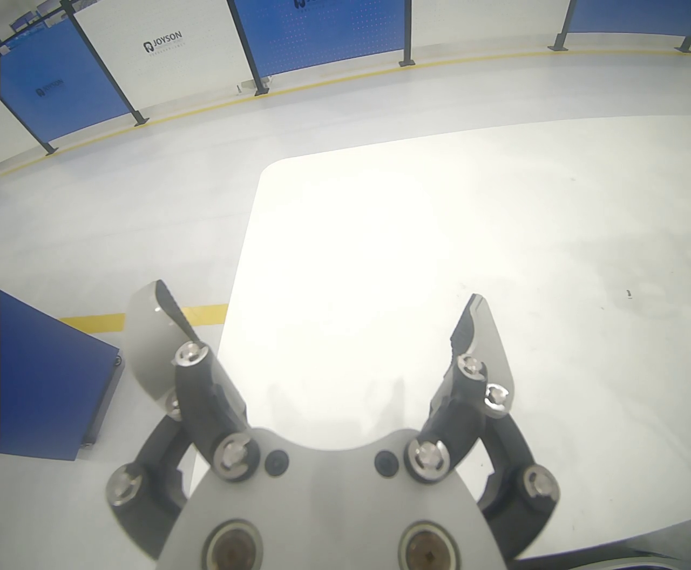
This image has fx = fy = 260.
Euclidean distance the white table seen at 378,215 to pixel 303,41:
289 cm
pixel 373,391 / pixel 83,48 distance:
395 cm
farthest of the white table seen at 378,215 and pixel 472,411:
The white table seen at 378,215
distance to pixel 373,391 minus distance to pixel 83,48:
-191 cm
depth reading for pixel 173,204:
175 cm
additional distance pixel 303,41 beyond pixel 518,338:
202 cm
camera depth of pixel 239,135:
217 cm
